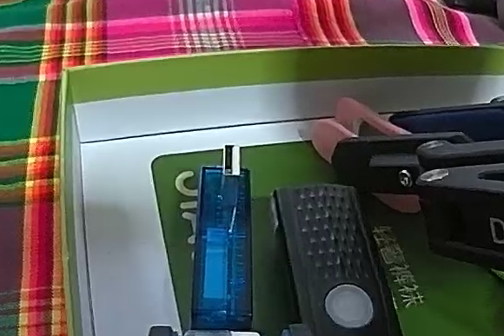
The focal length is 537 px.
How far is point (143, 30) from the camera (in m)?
0.245
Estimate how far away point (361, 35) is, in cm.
26.0
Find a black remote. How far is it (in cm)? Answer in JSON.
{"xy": [343, 281], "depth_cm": 13.6}
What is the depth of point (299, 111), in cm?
20.2
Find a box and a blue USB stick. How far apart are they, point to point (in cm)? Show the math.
Box: at (86, 99), depth: about 17.7 cm
Blue USB stick: at (220, 242), depth: about 14.1 cm
Gap across the image: about 6.5 cm
Depth gap = 17.7 - 14.1 = 3.6 cm
Distance = sqrt(gap across the image^2 + depth gap^2) = sqrt(6.5^2 + 3.6^2) = 7.4 cm
